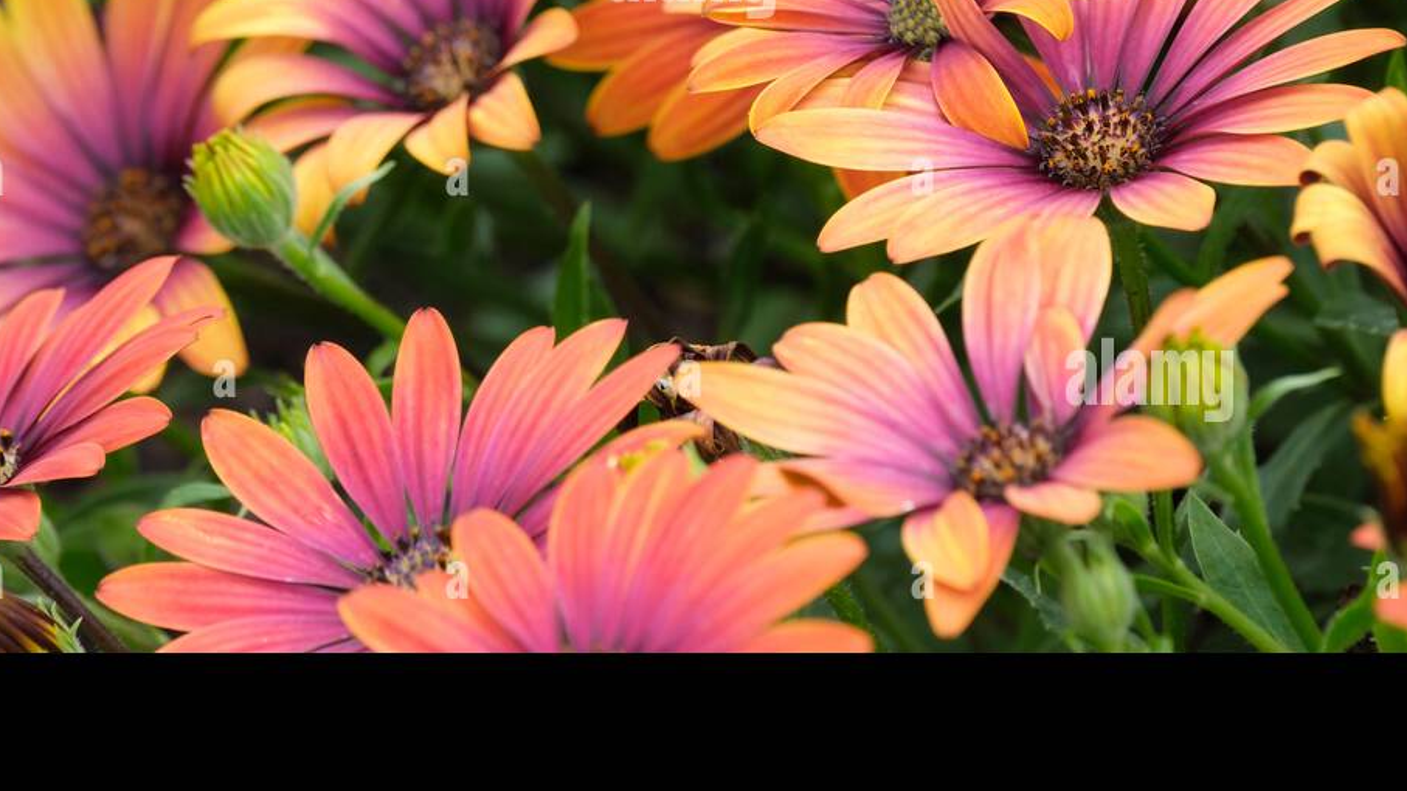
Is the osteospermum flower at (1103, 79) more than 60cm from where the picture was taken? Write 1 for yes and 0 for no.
0

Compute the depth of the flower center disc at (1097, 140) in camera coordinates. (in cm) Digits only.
34

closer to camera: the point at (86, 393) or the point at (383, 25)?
point at (86, 393)

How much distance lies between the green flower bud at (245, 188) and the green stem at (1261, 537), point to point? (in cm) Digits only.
11

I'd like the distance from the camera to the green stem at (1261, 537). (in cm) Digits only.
33

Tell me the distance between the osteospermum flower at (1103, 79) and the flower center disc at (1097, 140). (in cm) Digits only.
1

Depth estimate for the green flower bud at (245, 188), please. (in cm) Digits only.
35

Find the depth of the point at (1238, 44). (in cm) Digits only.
34

